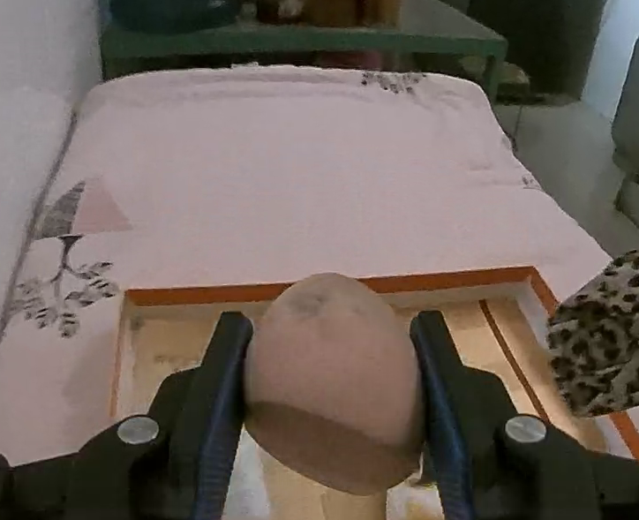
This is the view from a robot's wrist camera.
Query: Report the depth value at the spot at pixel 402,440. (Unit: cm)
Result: That's 9.3 cm.
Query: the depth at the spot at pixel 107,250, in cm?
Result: It's 41.6 cm away.
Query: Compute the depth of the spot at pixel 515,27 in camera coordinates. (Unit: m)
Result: About 1.934 m.
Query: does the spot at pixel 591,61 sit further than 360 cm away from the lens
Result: no
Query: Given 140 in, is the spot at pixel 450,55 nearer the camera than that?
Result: yes
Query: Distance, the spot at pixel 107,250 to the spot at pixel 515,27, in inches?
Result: Best guess: 79.4 in.
